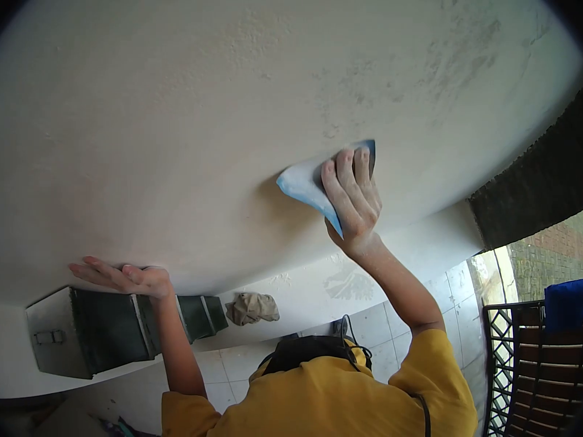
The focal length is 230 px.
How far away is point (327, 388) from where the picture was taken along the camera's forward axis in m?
0.240

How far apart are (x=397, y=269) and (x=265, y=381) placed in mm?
303

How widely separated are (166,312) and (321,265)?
0.706 meters

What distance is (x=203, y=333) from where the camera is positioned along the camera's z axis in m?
0.686

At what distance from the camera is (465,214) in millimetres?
961

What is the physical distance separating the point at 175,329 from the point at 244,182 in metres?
0.294

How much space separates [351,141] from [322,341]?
42.0 centimetres

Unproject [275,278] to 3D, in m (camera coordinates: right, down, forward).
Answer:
(-0.068, 0.251, 0.925)

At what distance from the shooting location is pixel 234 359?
1302 millimetres

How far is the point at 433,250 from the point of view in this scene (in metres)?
1.022

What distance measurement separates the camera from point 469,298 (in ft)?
4.282

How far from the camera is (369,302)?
0.888m

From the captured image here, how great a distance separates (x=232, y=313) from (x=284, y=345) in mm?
480

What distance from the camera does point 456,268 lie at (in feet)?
4.606

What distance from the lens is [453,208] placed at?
93.5 cm

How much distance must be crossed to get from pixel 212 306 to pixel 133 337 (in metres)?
0.581

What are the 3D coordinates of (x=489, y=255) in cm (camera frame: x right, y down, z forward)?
(196.3, 32.9, 153.4)

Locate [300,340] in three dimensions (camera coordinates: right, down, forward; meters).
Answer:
(0.021, 0.274, 0.451)
